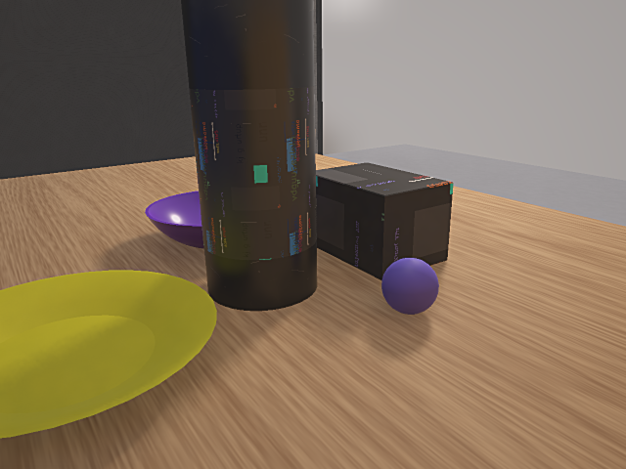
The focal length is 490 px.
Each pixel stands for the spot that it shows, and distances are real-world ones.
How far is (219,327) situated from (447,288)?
0.179 metres

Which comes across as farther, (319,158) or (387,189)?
(319,158)

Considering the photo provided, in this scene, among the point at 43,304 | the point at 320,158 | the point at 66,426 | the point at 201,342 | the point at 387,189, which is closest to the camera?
the point at 66,426

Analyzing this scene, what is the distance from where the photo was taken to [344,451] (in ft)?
0.746

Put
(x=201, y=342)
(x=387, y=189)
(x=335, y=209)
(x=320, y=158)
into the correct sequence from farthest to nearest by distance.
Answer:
(x=320, y=158) > (x=335, y=209) > (x=387, y=189) > (x=201, y=342)

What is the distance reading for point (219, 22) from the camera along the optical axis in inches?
11.75

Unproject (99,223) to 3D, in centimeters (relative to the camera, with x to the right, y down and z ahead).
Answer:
(-24.7, -1.3, 57.0)

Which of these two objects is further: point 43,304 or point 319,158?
point 319,158

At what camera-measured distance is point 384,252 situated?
15.66 inches

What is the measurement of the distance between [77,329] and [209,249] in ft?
0.335

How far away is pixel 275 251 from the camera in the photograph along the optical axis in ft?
1.139

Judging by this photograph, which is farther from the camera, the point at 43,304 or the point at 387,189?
the point at 387,189

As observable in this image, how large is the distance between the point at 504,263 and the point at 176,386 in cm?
30.0

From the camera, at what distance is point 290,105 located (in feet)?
1.057

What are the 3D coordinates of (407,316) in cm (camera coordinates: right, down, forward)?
(6.7, 5.8, 34.9)

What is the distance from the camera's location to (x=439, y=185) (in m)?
0.413

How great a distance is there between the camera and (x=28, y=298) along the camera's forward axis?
35.0 centimetres

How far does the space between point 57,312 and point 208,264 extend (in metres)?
0.109

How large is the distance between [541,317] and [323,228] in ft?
0.662

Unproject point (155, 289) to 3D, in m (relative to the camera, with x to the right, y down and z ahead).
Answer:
(-0.115, 0.040, 0.360)

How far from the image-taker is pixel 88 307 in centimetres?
35.4

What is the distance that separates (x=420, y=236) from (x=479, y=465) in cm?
22.2

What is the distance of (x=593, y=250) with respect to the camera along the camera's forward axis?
18.24 inches
